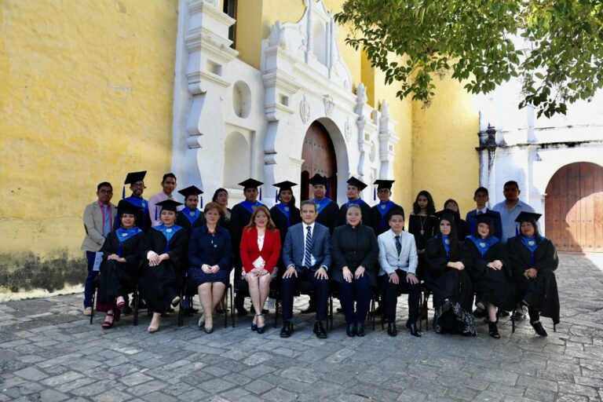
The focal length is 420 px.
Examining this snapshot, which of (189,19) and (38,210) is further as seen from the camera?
(189,19)

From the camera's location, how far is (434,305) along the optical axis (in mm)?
4980

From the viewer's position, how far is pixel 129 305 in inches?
227

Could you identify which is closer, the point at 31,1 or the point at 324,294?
the point at 324,294

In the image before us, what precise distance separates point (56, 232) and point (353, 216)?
4359 millimetres

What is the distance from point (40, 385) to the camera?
10.3 ft

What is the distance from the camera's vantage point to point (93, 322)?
492cm

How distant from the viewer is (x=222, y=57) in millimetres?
8211

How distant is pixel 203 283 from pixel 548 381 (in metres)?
3.52

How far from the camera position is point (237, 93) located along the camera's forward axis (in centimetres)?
945

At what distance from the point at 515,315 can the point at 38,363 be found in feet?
18.7

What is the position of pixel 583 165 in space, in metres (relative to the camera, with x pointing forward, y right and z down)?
(15.90, 10.81, -1.37)

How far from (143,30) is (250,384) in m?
6.48

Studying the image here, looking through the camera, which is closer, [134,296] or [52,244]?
[134,296]

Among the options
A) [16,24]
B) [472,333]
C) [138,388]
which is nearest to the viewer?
[138,388]

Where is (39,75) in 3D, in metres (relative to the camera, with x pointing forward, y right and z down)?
(5.87, -3.70, -1.77)

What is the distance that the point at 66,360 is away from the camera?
143 inches

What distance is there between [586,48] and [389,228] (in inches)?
144

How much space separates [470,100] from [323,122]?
8.70m

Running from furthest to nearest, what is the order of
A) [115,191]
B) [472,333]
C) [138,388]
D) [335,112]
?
[335,112] → [115,191] → [472,333] → [138,388]

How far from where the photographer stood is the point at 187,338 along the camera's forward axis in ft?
14.7

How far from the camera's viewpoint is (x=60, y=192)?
609 centimetres

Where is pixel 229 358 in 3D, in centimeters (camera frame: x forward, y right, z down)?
(382, -66, 145)
